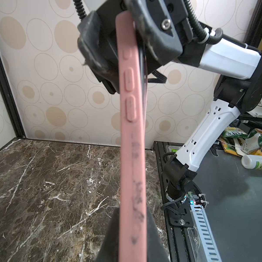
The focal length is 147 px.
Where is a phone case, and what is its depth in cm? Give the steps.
Location: (131, 159)
Endpoints: (120, 136), (144, 136)
Apparent span = 144 − 120 = 24 px
True span ≈ 1.1 cm
Depth = focal length × true span ÷ apparent span = 147 × 1.1 ÷ 24 = 6.7 cm
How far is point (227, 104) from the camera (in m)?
0.372
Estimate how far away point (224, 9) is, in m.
0.520
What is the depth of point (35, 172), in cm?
56.7
